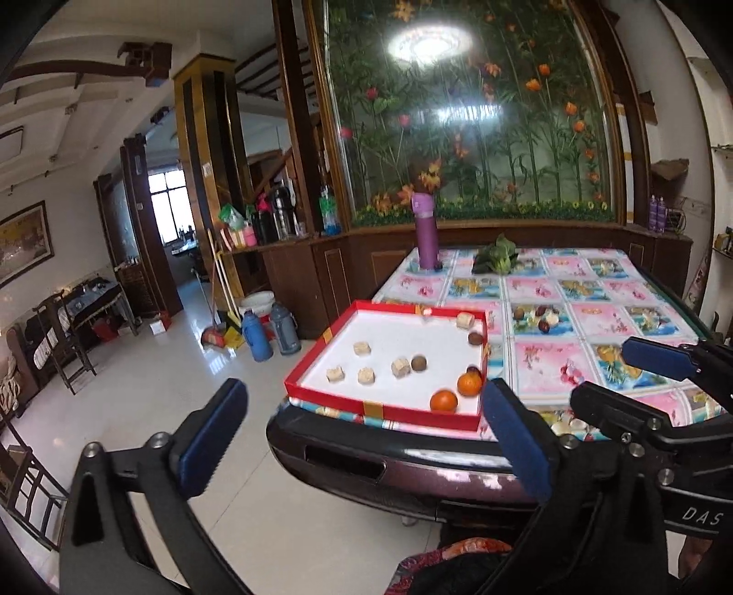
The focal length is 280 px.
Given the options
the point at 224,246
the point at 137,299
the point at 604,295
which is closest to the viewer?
the point at 604,295

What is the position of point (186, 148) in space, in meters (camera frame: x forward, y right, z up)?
(1.777, -1.494, 1.295)

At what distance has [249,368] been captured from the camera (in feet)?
5.927

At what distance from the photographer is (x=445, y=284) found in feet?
2.285

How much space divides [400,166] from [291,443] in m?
1.602

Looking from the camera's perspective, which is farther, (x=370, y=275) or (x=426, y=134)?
(x=370, y=275)

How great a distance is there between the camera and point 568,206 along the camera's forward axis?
128.0 cm

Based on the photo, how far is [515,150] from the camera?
1.283 metres

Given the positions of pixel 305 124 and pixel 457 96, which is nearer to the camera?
pixel 457 96

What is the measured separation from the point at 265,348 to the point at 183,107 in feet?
7.221

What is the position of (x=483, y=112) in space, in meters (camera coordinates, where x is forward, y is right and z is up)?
(1.231, 0.680, 1.076)

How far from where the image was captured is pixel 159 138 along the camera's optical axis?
10.057 feet

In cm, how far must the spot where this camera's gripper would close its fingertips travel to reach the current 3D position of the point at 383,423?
22.9

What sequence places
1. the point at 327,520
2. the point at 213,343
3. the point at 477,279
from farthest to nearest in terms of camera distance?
1. the point at 213,343
2. the point at 327,520
3. the point at 477,279

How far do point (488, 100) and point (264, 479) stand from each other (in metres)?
2.230

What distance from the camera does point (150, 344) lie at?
2379mm

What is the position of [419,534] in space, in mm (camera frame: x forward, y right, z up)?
(704, 191, -796)

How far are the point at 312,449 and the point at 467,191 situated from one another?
1597 millimetres

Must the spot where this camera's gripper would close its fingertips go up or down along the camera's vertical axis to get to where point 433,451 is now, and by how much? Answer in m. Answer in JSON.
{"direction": "down", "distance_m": 0.129}

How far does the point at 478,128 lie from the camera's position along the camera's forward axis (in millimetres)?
1287

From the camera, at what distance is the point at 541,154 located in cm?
123.8

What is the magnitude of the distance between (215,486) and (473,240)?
6.036 feet

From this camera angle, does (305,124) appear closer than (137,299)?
Yes

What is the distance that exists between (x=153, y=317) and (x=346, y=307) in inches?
117.60

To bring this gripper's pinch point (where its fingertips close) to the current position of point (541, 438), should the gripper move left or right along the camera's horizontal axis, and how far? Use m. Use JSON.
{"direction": "right", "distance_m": 0.055}

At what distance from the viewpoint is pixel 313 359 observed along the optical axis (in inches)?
17.44

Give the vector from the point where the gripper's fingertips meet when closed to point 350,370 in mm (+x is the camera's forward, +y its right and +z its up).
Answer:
(291, -19, -70)
